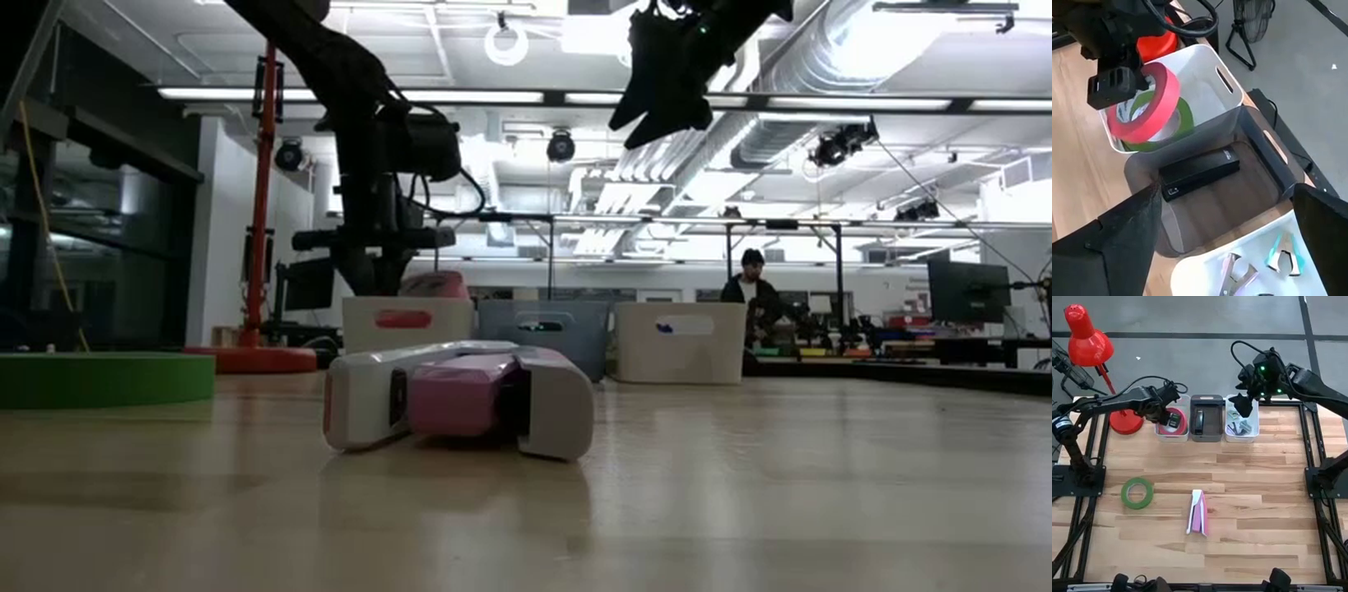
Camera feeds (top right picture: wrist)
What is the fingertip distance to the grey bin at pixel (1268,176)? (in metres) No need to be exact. 0.30
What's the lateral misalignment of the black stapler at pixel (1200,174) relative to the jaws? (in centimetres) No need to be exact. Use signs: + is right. -2
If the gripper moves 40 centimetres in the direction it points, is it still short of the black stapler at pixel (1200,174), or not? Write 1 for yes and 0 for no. 0
